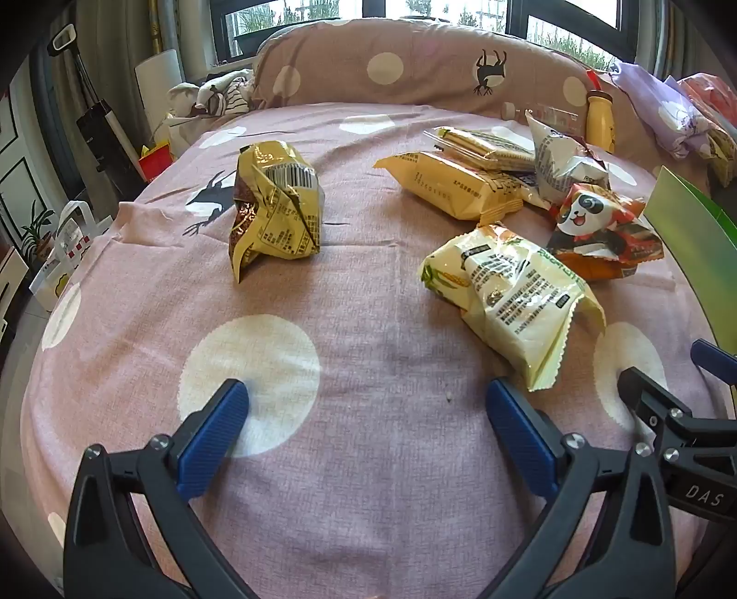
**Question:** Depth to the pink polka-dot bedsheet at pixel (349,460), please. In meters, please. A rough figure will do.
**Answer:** Roughly 0.09m.

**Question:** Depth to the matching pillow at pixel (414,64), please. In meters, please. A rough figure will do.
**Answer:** Roughly 0.38m.

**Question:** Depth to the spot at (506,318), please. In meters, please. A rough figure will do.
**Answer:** Roughly 0.10m.

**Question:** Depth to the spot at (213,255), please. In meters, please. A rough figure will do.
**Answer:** Roughly 0.16m.

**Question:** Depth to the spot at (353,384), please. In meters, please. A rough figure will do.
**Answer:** Roughly 0.11m.

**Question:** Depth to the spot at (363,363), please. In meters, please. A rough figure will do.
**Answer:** Roughly 0.12m.

